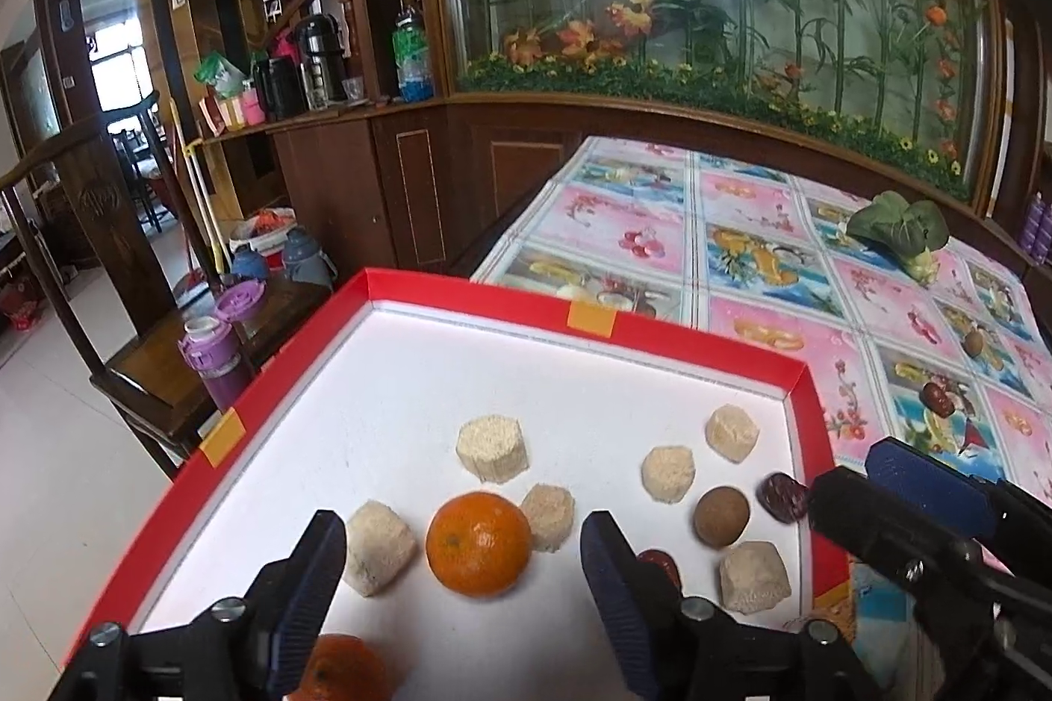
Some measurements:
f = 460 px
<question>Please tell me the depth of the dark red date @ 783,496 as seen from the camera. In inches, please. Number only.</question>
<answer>6.2</answer>
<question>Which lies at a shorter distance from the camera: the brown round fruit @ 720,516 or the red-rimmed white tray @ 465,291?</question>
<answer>brown round fruit</answer>
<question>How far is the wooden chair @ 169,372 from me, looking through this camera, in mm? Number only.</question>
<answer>695</answer>
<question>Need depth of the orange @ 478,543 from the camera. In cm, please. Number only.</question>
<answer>13.2</answer>
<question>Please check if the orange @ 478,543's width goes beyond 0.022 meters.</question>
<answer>yes</answer>
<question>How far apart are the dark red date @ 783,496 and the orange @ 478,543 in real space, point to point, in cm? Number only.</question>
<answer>13.2</answer>
